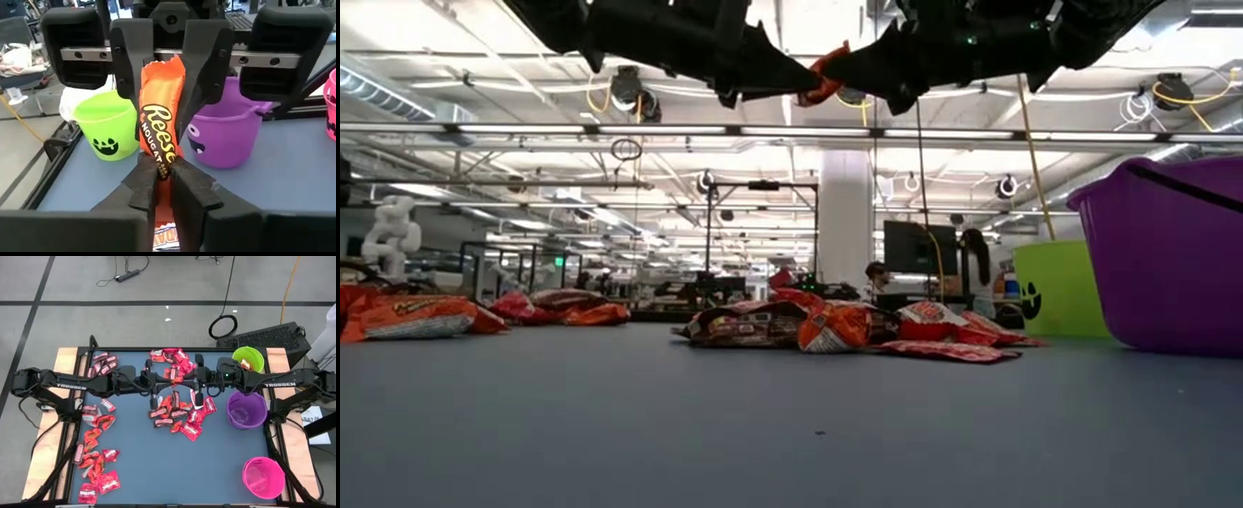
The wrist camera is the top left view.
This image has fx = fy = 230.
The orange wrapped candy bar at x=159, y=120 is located 2.4 cm from the end effector's fingertips.
